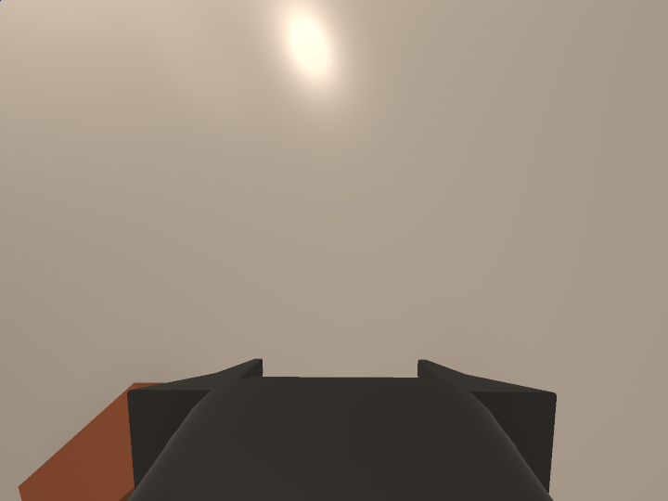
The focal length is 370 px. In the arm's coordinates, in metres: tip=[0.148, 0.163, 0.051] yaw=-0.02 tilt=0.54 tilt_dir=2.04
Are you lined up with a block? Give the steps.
Block: pixel (90, 461)
Where the gripper would land: (351, 368)
Error right in the picture ≈ -0.113 m
Error up in the picture ≈ -0.039 m
Picture right, in the arm's axes = (cos(yaw), sin(yaw)) = (cos(-0.02), sin(-0.02)) = (1.000, -0.020)
Picture up, in the arm's axes = (-sin(yaw), cos(yaw)) = (0.020, 1.000)
Move = error right * picture right + error up * picture up = -0.113 * (1.000, -0.020) + (-0.039) * (0.020, 1.000) = (-0.114, -0.037) m
Goal = tip + move = (0.148, 0.163) + (-0.114, -0.037) = (0.034, 0.126) m
Distance to move = sqrt((-0.114)^2 + (-0.037)^2) = 0.120 m
Lined up (within 0.02 m)? 0.120 >= 0.02, so no
